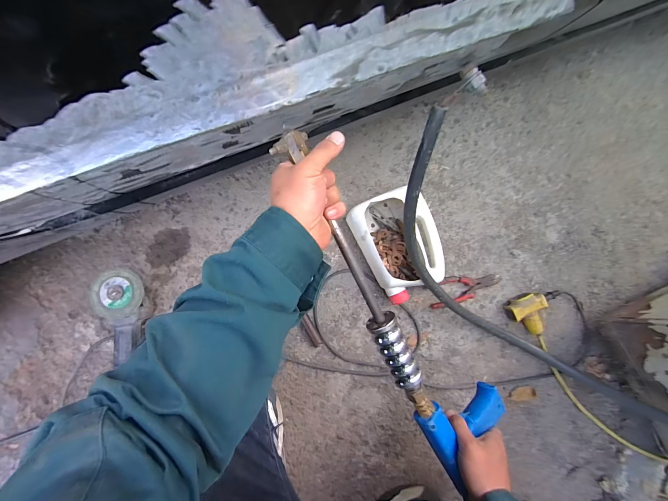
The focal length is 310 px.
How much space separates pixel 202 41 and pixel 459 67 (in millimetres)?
327

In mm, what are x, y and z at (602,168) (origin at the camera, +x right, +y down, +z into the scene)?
(700, -213, 798)

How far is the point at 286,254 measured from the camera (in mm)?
293

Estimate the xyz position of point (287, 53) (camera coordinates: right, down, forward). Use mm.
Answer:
(-40, -168, 262)

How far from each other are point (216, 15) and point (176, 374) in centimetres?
27.4

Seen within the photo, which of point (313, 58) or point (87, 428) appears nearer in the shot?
point (87, 428)

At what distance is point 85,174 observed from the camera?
0.285 meters

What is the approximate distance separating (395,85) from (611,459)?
0.920 meters

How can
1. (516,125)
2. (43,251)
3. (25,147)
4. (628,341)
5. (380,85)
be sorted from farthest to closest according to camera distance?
(516,125) > (43,251) > (628,341) > (380,85) > (25,147)

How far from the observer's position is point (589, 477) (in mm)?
684

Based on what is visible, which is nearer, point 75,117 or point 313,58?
point 75,117

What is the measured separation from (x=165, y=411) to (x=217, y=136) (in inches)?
9.95

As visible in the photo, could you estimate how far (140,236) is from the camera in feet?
2.322

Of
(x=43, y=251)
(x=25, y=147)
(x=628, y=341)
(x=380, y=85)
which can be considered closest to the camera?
(x=25, y=147)

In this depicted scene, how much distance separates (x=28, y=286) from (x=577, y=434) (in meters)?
1.273

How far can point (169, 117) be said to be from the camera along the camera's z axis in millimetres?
272

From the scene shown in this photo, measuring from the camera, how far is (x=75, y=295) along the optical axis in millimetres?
684

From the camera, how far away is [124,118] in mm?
255

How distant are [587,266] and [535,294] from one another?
7.02 inches

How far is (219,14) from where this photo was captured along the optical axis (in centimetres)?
21.1

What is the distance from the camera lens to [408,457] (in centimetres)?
66.7

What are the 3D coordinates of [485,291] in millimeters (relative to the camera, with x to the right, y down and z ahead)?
(360, 98, 730)

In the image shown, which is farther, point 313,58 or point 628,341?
point 628,341
